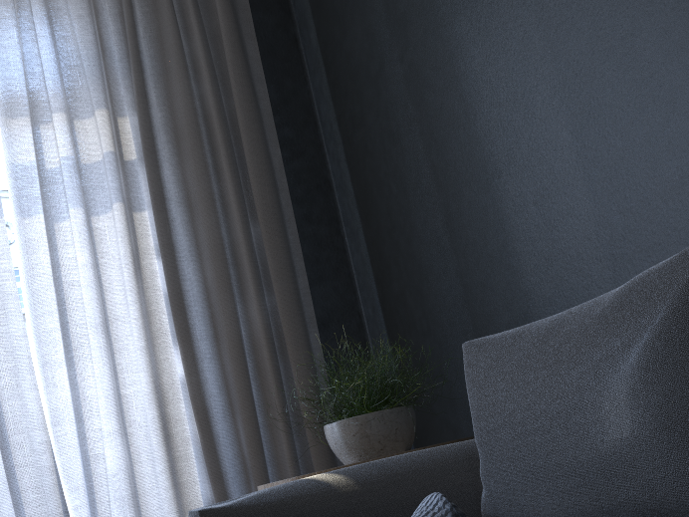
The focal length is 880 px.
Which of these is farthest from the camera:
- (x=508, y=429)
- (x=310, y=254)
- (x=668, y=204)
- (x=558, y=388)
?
(x=310, y=254)

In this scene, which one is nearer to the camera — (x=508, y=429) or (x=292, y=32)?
(x=508, y=429)

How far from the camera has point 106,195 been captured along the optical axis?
2983mm

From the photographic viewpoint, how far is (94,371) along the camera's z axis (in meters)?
2.84

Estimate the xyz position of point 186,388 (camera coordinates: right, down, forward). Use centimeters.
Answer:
(-52, 43, 291)

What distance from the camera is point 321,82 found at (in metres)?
3.43

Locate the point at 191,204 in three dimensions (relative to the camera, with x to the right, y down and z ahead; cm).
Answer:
(-53, -19, 309)

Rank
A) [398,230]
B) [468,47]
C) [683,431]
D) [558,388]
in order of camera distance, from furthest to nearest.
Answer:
1. [398,230]
2. [468,47]
3. [558,388]
4. [683,431]

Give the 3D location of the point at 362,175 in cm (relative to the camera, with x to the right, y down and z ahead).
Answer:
(7, -29, 314)

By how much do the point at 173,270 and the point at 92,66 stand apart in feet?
2.66

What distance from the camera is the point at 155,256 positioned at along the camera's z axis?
2.96 m

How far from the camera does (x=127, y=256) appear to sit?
298 cm

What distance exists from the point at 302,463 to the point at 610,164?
1.61 meters

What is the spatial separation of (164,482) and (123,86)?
1.38 m

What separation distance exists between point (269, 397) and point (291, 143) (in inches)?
41.2

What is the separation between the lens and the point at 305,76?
3.56 m

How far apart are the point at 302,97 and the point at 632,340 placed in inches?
99.0

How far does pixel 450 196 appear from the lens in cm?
250

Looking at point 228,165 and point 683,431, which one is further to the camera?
point 228,165

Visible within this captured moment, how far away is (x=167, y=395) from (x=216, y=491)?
1.12 ft

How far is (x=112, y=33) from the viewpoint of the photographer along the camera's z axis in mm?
3191

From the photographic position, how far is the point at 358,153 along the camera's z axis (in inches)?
124

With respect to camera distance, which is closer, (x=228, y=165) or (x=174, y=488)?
(x=174, y=488)
